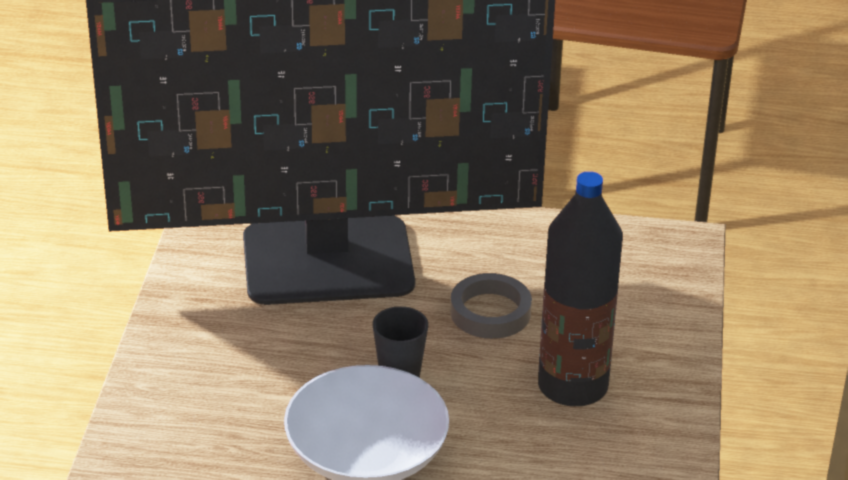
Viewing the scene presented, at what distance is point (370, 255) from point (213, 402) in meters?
0.337

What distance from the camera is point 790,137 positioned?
4.553 m

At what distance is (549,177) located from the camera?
441.6cm

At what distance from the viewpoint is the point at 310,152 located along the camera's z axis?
2.565m

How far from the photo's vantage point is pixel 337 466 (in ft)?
7.766

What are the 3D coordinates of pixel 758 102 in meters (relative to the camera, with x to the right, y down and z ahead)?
(0.773, -0.318, 4.664)

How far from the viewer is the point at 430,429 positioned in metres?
2.397

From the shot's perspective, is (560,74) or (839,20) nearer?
(560,74)

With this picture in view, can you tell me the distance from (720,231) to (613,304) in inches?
16.06

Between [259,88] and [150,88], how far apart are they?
0.134 meters

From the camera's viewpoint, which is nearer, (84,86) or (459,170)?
(459,170)

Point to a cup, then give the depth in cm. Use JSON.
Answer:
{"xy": [400, 338], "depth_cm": 248.8}

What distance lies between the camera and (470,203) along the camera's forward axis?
8.677ft

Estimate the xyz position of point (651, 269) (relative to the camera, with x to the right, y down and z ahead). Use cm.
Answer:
(30.2, 3.9, 267.9)

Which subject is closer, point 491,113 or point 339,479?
point 339,479

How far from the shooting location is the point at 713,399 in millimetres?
2478

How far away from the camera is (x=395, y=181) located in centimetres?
260.9

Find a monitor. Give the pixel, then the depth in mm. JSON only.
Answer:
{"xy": [319, 126], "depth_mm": 2543}

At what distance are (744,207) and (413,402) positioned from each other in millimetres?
2054
